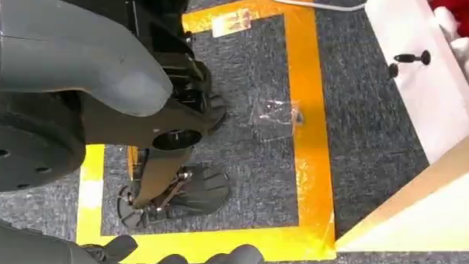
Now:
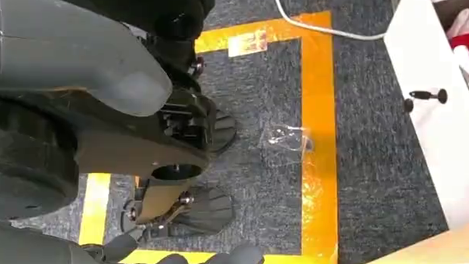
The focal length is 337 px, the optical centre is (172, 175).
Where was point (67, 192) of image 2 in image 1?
[74, 150]
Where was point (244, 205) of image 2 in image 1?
[239, 182]
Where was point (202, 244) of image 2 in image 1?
[200, 224]
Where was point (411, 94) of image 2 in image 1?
[396, 58]
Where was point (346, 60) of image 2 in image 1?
[329, 32]
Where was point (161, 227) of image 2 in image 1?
[159, 210]
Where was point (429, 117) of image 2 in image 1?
[413, 80]
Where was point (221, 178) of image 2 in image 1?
[214, 158]
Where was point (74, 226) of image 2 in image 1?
[71, 217]
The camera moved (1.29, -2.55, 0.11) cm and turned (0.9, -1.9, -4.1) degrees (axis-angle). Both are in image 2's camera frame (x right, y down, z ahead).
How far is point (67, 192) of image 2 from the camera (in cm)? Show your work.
Same point in image 1: (74, 150)
Lens distortion: small
Corrected for the turn = (74, 150) rotated by (-0.9, 1.9, 4.1) degrees = (88, 149)
Parallax in y = 149 - 192 = -43 px
Pixels from centre = 149 - 175 = -26 px
Depth = (focal length * move down - pixels from centre * move ahead) / parallax = (337 * (-2.55) - (-26) * 0.11) / (-43) = (-859.35 - (-2.86)) / (-43) = -856.49 / (-43) = 19.9 cm
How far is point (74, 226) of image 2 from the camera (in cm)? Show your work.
Same point in image 1: (71, 217)
Lens distortion: small
Corrected for the turn = (71, 217) rotated by (-0.9, 1.9, 4.1) degrees = (80, 215)
Parallax in y = 215 - 226 = -11 px
Pixels from centre = 215 - 175 = 40 px
Depth = (focal length * move down - pixels from centre * move ahead) / parallax = (337 * (-2.55) - 40 * 0.11) / (-11) = (-859.35 - 4.4) / (-11) = -863.75 / (-11) = 78.5 cm
